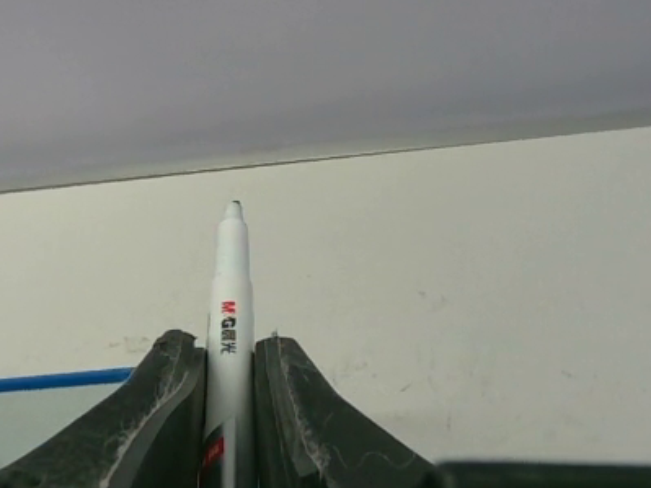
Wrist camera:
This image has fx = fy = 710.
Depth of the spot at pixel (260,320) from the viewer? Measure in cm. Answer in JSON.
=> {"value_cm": 57.4}
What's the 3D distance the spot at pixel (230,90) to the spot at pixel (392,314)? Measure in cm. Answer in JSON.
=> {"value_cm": 27.4}
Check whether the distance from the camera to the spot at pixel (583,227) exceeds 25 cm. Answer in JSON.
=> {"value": true}
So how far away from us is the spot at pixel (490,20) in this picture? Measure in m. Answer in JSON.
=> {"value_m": 0.607}
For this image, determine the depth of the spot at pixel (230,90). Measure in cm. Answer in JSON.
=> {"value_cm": 67.6}
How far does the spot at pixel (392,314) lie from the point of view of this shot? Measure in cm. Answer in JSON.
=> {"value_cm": 55.4}
